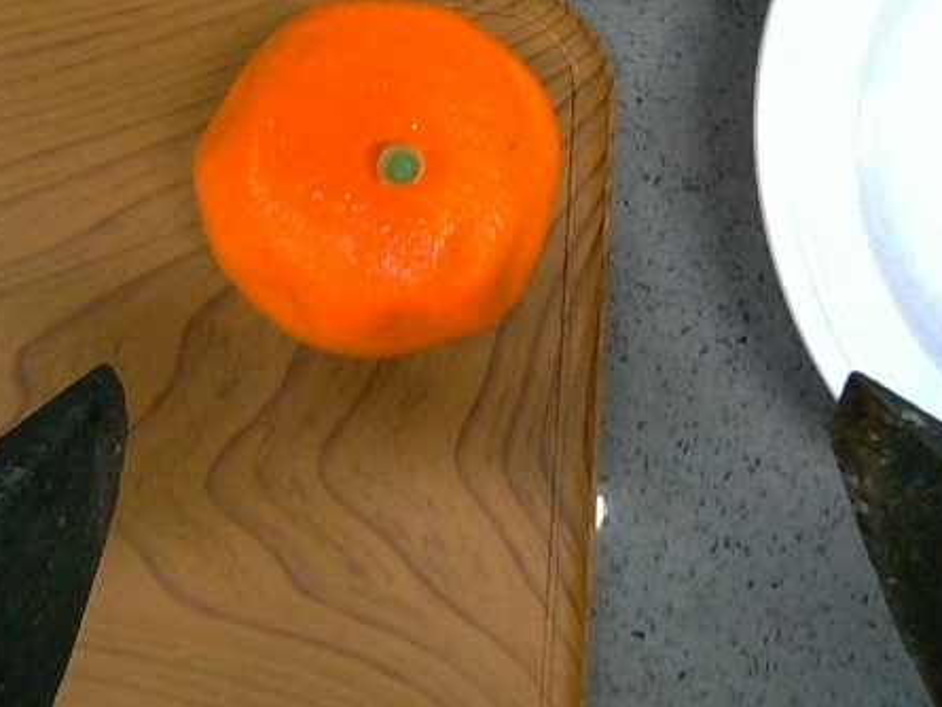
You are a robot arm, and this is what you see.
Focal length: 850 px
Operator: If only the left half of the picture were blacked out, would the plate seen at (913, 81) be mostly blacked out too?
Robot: no
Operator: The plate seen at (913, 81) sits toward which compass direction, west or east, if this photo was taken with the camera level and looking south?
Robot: west
